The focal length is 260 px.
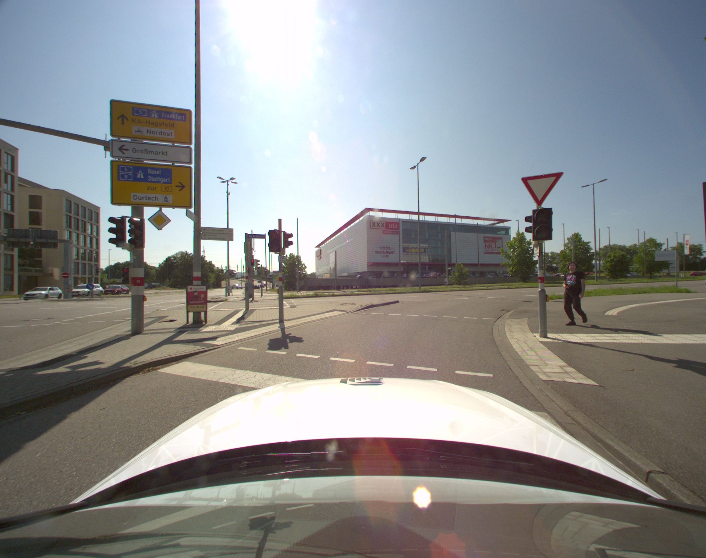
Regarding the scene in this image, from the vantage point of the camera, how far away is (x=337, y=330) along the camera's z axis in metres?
7.44

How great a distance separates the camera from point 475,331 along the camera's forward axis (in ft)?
24.0

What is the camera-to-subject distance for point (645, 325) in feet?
21.8

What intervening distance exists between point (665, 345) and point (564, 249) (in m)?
69.3

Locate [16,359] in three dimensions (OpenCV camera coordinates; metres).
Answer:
(-6.63, 1.57, 5.13)

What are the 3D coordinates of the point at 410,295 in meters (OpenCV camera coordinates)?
(3.99, 1.36, 20.25)

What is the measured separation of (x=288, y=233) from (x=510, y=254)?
183 ft

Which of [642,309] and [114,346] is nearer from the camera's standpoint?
[114,346]

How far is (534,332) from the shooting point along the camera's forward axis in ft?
22.3

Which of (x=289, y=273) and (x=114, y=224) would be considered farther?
(x=289, y=273)

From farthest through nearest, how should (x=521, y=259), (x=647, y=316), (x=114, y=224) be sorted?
(x=521, y=259)
(x=647, y=316)
(x=114, y=224)

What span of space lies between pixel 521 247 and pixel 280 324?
55.1 metres

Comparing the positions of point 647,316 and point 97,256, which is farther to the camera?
point 97,256

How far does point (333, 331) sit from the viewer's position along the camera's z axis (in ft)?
24.1

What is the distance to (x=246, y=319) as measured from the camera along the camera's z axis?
9.60m

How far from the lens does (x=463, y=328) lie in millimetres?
7630

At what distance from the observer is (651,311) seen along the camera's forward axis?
342 inches

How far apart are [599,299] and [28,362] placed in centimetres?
1922

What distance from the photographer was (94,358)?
4865mm

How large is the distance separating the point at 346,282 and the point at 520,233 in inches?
1425

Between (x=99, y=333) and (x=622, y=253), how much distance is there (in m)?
86.4

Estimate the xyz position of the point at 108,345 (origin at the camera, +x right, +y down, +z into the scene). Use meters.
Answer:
(-5.70, 1.53, 6.04)

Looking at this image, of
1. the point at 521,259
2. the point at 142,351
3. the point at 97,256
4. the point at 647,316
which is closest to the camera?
the point at 142,351
